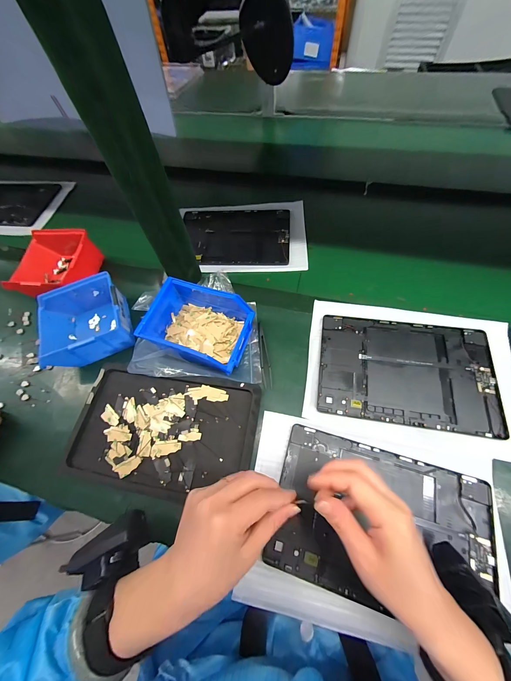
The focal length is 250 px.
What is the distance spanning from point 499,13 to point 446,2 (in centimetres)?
33.1

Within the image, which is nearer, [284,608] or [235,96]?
[284,608]

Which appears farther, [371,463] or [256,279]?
[256,279]

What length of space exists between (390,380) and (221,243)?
16.10 inches

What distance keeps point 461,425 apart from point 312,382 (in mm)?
200

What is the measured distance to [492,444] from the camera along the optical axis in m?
0.32

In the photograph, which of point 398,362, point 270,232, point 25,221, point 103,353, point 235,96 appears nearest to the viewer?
point 398,362

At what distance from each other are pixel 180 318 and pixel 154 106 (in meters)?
0.43

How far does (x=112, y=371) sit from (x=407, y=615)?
16.73 inches

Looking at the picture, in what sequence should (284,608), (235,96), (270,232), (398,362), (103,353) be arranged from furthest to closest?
(235,96) → (270,232) → (103,353) → (398,362) → (284,608)

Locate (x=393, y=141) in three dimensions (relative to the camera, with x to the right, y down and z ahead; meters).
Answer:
(0.443, -0.639, 0.805)

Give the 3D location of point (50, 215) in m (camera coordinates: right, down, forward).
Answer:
(-0.557, -0.341, 0.681)

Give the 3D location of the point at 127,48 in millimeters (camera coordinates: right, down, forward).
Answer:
(-213, -488, 418)

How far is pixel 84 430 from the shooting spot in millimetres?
364

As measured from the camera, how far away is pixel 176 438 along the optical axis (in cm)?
34.0

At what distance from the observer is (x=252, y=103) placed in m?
1.04

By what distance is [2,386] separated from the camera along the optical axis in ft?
1.50

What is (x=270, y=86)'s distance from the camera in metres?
0.72

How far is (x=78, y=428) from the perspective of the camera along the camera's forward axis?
366 mm

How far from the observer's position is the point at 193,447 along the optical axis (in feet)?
1.10

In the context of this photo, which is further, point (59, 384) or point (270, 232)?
point (270, 232)

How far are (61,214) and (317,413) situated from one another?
2.804ft

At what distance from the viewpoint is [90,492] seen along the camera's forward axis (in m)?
0.33
